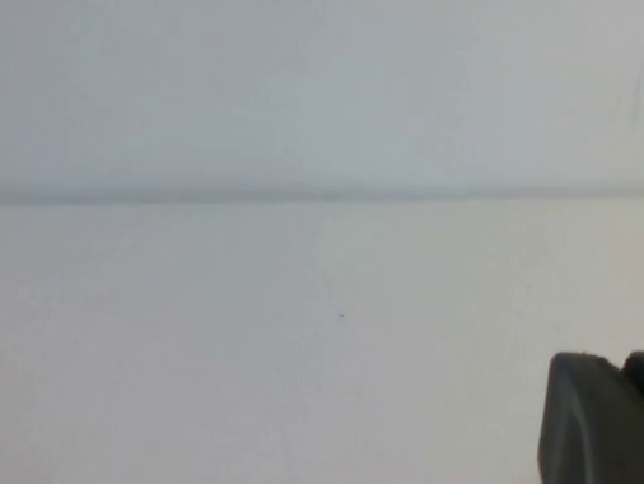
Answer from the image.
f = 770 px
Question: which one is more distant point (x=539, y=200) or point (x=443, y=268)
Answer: point (x=539, y=200)

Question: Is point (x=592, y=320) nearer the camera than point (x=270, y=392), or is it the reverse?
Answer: point (x=270, y=392)

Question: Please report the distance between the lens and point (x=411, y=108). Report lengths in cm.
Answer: 74.3

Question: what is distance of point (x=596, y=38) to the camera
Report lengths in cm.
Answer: 70.7

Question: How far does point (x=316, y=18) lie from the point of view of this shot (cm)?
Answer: 70.0

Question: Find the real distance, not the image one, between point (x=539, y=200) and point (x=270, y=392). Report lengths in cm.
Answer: 40.8

